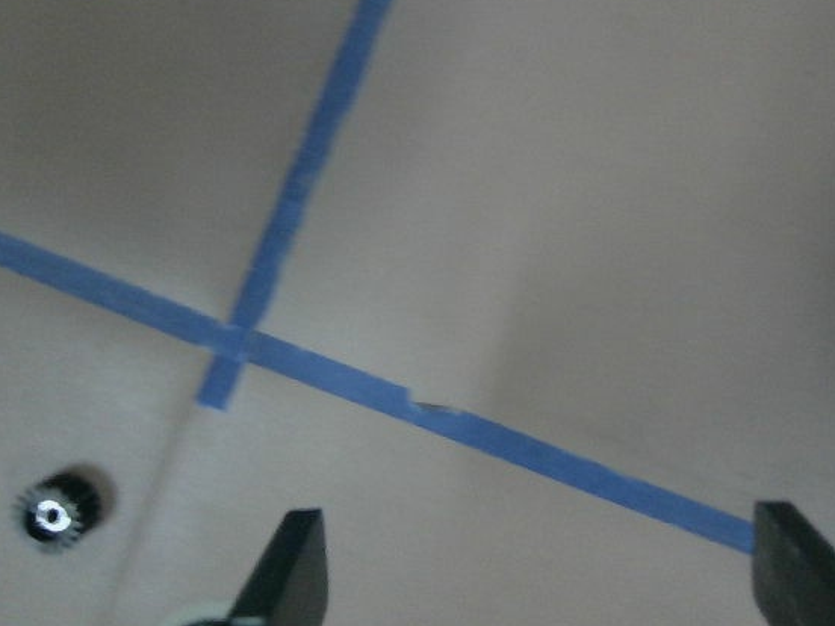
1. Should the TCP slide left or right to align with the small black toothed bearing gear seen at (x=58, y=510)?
left
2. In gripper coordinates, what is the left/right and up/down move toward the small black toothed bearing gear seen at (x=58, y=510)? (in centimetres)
left 14.2 centimetres, down 2.3 centimetres
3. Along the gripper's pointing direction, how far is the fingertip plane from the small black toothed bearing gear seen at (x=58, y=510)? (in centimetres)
5.2 centimetres
